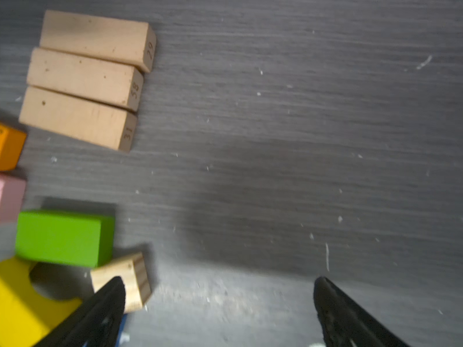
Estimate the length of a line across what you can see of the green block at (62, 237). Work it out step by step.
Real size: about 6.1 cm
Opposite edges: (17, 233), (112, 243)
Apparent size = sqrt((112 - 17)^2 + (243 - 233)^2) = 96 px
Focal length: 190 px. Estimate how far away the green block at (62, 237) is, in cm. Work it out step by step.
Depth = focal length * real size / apparent size = 190 * 6.1 / 96 = 12.1 cm
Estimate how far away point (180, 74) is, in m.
0.138
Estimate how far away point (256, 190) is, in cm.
13.2
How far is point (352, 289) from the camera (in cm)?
12.6
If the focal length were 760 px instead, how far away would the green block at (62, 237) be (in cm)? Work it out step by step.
Depth = focal length * real size / apparent size = 760 * 6.1 / 96 = 48.3 cm
